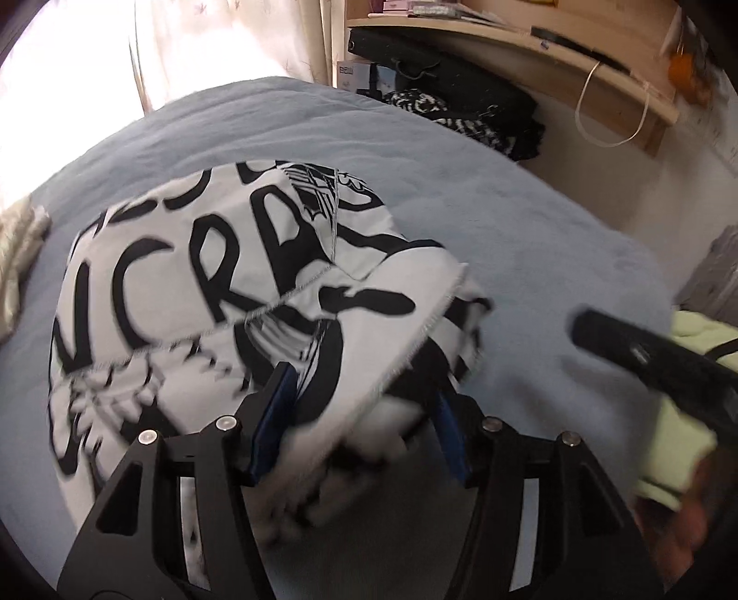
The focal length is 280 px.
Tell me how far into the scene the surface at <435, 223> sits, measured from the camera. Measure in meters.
Approximately 0.31 m.

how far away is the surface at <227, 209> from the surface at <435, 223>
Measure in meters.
Approximately 0.22 m.

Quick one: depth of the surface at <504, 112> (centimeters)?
Approximately 75 cm.

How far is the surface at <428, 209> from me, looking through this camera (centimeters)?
Approximately 32 cm.

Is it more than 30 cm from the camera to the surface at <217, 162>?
Yes.

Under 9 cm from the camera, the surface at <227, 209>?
No.

